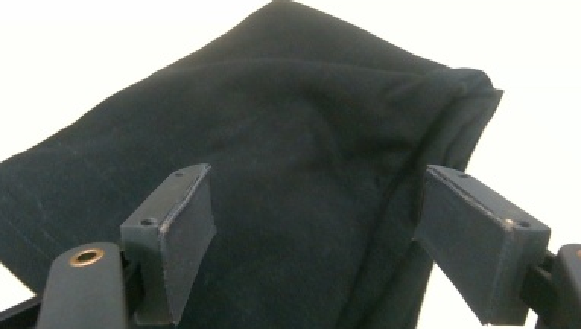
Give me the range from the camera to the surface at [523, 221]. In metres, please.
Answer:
About 0.068 m.
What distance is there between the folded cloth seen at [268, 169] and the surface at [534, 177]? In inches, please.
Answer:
About 5.0 in.
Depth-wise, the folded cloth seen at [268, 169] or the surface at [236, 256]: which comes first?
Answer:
The surface at [236, 256].
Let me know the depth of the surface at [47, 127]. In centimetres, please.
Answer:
About 18.7 cm.
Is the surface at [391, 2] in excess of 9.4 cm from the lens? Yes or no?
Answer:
Yes.
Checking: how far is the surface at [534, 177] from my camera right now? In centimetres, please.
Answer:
About 15.8 cm.
